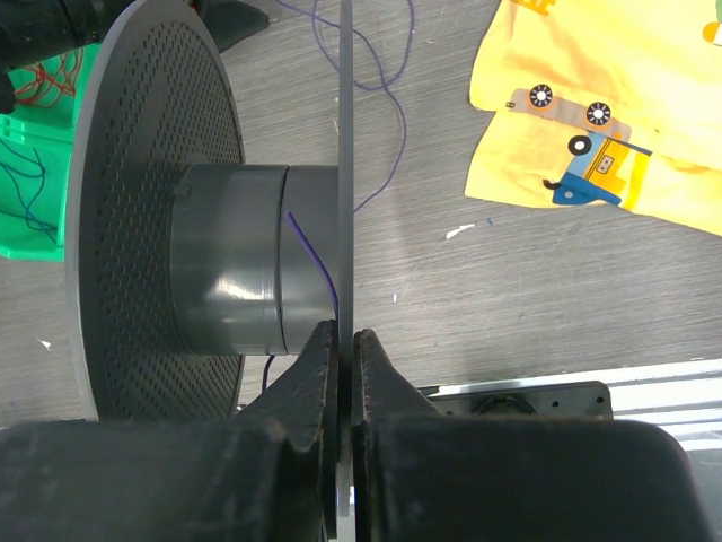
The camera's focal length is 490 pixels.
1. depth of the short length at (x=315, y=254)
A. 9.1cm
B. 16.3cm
B.
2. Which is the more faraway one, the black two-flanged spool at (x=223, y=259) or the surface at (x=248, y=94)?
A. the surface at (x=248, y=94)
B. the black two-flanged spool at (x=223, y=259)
A.
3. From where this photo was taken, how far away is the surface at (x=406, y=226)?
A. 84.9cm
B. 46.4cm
B.
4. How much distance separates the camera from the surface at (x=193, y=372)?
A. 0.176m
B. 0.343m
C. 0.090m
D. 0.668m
A.
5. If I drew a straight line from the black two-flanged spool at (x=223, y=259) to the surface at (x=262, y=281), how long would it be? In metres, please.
0.015m
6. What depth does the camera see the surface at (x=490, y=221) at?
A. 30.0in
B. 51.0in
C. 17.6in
C.
